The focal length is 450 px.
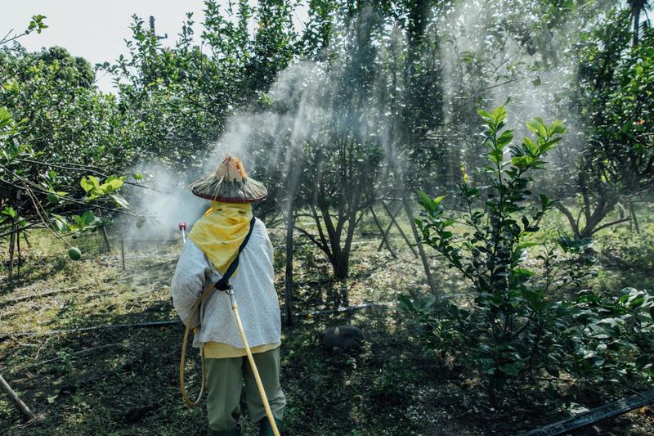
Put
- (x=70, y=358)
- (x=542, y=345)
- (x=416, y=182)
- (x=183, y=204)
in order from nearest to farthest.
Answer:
(x=542, y=345) → (x=70, y=358) → (x=416, y=182) → (x=183, y=204)

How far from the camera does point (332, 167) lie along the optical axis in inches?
248

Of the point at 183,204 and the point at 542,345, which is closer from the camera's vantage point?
the point at 542,345

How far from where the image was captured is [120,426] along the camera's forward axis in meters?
3.37

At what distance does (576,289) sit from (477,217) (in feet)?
13.9

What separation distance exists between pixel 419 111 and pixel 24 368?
483 centimetres

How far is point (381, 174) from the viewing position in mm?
6293

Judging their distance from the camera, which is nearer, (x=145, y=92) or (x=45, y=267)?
(x=145, y=92)

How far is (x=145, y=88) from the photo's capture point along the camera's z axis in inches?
211

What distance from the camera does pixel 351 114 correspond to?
5.25 meters

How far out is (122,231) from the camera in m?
7.67

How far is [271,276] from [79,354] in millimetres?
3092

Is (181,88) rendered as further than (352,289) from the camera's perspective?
No

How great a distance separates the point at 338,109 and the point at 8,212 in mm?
3598

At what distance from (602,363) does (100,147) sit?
5923 millimetres

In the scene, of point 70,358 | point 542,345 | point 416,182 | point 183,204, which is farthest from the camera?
point 183,204

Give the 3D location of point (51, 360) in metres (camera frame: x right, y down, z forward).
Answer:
(-2.76, 1.43, 4.49)

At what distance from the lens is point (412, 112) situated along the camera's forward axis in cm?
504

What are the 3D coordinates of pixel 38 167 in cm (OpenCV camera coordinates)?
(-274, -48, 425)

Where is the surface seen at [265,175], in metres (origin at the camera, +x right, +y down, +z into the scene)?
(-0.76, -0.52, 5.48)

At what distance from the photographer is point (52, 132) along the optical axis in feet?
19.1

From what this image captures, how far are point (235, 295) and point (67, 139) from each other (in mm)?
4715

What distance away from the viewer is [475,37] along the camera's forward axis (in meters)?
4.94
